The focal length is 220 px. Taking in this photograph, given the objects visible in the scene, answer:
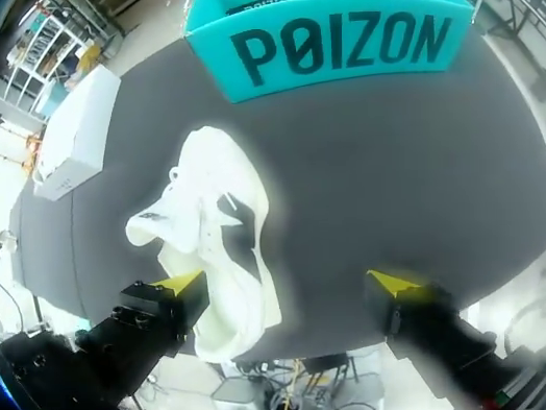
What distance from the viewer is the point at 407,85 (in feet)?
0.87

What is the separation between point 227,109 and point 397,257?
1.103 ft

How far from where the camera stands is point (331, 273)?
0.26 m

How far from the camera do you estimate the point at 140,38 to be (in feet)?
5.92

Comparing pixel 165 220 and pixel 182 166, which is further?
pixel 182 166

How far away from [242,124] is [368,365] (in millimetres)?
1086

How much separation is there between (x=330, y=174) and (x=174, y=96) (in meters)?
0.34

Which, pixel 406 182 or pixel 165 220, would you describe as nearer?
pixel 165 220

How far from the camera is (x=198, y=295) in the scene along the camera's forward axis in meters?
0.10

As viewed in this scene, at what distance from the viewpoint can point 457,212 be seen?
225 millimetres

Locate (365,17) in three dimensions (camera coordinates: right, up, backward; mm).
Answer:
(105, 223, -172)

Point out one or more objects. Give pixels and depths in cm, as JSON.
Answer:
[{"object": "shoebox", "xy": [338, 35], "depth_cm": 20.7}, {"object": "shoe", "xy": [218, 244], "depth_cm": 20.3}]

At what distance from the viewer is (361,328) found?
242mm

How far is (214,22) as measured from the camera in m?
0.17

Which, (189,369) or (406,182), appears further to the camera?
(189,369)

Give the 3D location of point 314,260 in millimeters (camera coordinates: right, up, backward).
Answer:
(51, -70, -269)

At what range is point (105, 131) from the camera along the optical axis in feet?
1.35

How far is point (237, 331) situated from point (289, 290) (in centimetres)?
9.8
